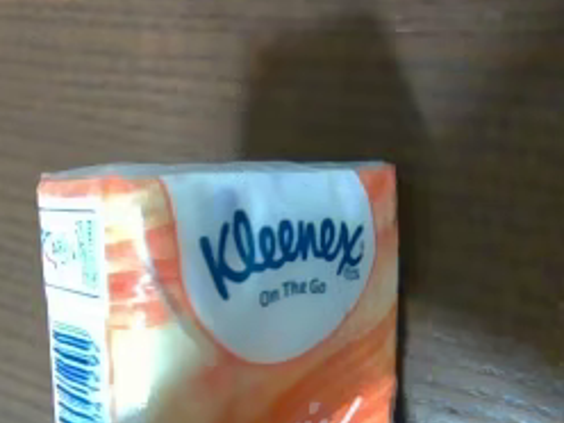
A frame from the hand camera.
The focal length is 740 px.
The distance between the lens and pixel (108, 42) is 14.7 centimeters.
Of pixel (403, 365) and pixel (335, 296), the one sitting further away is pixel (403, 365).
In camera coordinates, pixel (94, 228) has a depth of 8.0 centimeters.
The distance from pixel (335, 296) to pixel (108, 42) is 7.6 centimeters.
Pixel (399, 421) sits 12.9 centimeters from the camera.
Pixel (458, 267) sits 12.4 centimeters from the camera.
